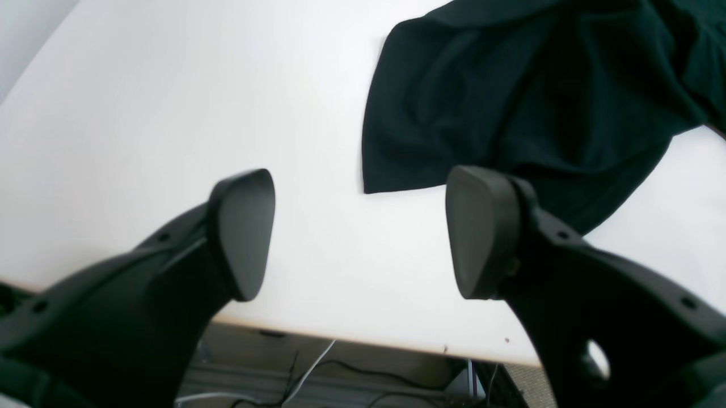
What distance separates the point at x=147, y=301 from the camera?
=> Roughly 6.1 centimetres
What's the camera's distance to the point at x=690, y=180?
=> Roughly 21.8 centimetres
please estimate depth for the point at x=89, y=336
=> Roughly 5.2 centimetres
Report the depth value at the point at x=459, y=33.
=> Roughly 29.9 centimetres
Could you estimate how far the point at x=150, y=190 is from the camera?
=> Roughly 24.9 centimetres
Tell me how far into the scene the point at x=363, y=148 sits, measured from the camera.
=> Roughly 25.1 centimetres
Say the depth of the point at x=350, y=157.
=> Roughly 25.0 centimetres
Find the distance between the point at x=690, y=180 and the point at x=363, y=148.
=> Roughly 24.1 centimetres
